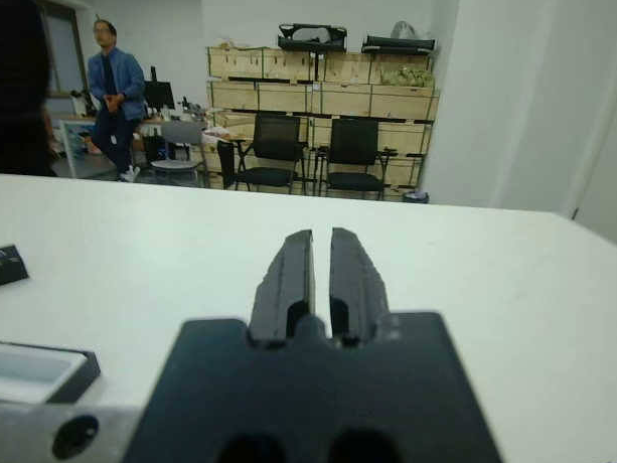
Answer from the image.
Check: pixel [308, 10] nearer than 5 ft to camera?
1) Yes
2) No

2

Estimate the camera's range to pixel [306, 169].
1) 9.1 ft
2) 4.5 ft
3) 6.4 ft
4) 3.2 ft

1

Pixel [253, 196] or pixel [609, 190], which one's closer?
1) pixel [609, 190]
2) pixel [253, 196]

2

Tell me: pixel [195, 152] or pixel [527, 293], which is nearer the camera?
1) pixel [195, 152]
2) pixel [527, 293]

2

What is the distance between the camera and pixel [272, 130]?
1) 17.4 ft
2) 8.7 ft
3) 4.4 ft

2

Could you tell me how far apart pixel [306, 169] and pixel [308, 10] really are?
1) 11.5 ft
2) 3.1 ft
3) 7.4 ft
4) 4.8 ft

4

